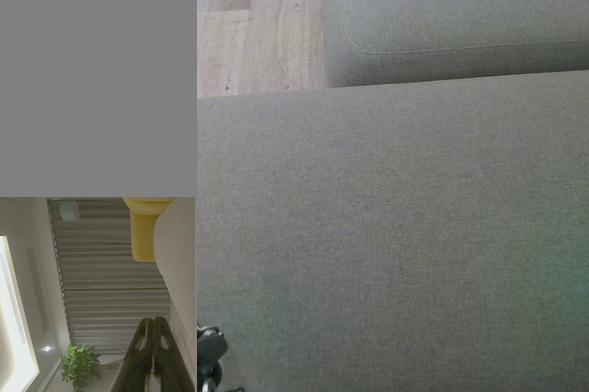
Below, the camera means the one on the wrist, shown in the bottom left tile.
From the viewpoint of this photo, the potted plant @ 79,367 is 3.52 metres away.
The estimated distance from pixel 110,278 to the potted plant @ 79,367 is 1.65 metres.
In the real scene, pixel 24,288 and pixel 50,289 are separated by 0.65 metres, point to point.
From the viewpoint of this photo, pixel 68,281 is 4.12 metres away.
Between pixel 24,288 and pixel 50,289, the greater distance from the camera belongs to pixel 50,289.
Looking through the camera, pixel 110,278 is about 3.91 metres away.
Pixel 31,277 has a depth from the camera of 3.81 metres.
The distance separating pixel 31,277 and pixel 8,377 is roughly 1.60 metres.
